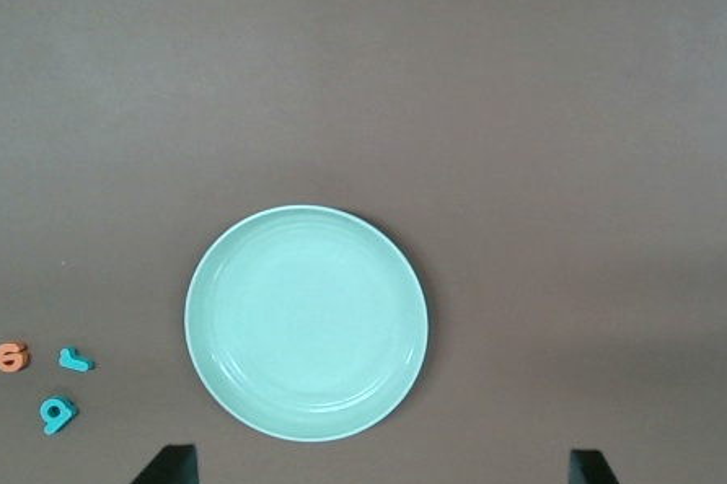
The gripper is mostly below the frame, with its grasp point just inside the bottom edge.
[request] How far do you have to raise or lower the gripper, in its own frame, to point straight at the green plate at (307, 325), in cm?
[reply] 6.0 centimeters down
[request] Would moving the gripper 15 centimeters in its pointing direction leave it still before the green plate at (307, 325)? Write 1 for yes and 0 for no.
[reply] 1
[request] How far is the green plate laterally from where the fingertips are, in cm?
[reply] 9.0 centimeters to the left
